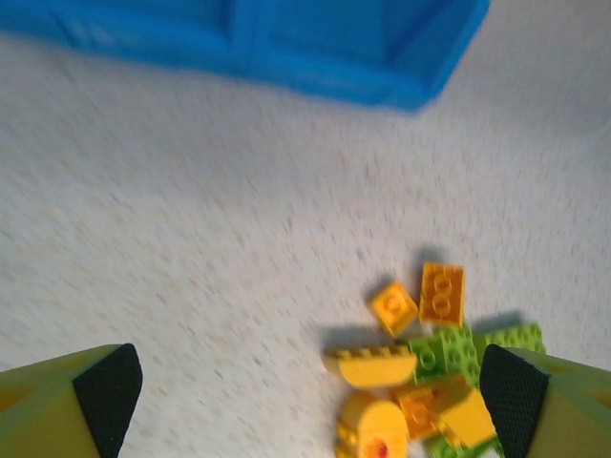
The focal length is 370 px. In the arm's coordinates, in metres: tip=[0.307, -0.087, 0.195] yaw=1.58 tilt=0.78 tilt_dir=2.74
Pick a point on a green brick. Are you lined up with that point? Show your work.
Green brick: at (522, 336)
Going straight down, the gripper lands at: (216, 331)
Gap right in the picture ~ 0.258 m
Gap up in the picture ~ -0.005 m
Picture right, in the arm's axes = (cos(yaw), sin(yaw)) = (cos(1.58), sin(1.58)) = (-0.009, 1.000)
Picture up, in the arm's axes = (-sin(yaw), cos(yaw)) = (-1.000, -0.009)
Move = gap right * picture right + gap up * picture up = 0.258 * (-0.009, 1.000) + (-0.005) * (-1.000, -0.009) = (0.003, 0.258) m
Target = tip + move = (0.307, -0.087) + (0.003, 0.258) = (0.310, 0.171) m
Length of the move = sqrt(0.003**2 + 0.258**2) = 0.258 m
Lined up (within 0.02 m)? 0.258 >= 0.02, so no
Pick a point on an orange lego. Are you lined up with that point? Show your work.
Orange lego: at (442, 296)
Going straight down, the gripper lands at: (216, 331)
Gap right in the picture ~ 0.172 m
Gap up in the picture ~ 0.027 m
Picture right, in the arm's axes = (cos(yaw), sin(yaw)) = (cos(1.58), sin(1.58)) = (-0.009, 1.000)
Picture up, in the arm's axes = (-sin(yaw), cos(yaw)) = (-1.000, -0.009)
Move = gap right * picture right + gap up * picture up = 0.172 * (-0.009, 1.000) + 0.027 * (-1.000, -0.009) = (-0.029, 0.172) m
Target = tip + move = (0.307, -0.087) + (-0.029, 0.172) = (0.278, 0.085) m
Length of the move = sqrt((-0.029)**2 + 0.172**2) = 0.174 m
Lined up (within 0.02 m)? 0.174 >= 0.02, so no
